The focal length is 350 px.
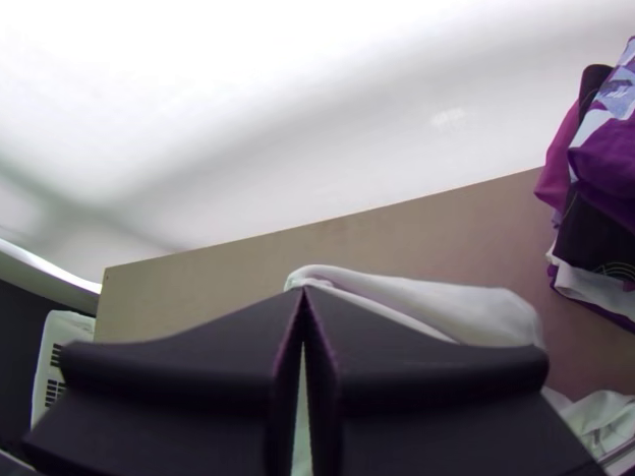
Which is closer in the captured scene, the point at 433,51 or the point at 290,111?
the point at 433,51

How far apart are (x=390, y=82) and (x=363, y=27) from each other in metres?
0.078

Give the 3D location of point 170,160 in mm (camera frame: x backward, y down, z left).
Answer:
(-465, -110, 213)

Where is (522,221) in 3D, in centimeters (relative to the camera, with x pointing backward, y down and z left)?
(-33.9, -1.4, -22.6)

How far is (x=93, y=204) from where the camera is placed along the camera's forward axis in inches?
22.40

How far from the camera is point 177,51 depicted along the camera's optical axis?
29.9 centimetres

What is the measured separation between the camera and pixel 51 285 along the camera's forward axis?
3.493ft

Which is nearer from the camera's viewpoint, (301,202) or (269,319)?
(269,319)

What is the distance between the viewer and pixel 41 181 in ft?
1.594

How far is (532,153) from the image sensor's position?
0.423m

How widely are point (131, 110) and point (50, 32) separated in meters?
0.151

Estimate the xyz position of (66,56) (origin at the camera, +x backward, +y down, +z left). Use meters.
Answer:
(-0.274, -0.194, 0.279)

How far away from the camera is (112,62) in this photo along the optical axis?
29.7 centimetres

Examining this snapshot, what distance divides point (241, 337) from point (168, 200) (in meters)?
0.567

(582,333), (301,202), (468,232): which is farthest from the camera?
(301,202)

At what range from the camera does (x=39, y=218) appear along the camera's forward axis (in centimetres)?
60.8

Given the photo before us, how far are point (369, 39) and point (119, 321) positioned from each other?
67.8 centimetres

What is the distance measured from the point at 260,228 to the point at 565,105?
1.803ft

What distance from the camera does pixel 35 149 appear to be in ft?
1.330

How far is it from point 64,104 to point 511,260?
0.565 m

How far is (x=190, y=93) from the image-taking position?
0.353 m

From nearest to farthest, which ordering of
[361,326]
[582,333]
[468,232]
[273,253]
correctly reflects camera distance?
[361,326]
[582,333]
[468,232]
[273,253]

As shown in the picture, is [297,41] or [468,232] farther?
[468,232]
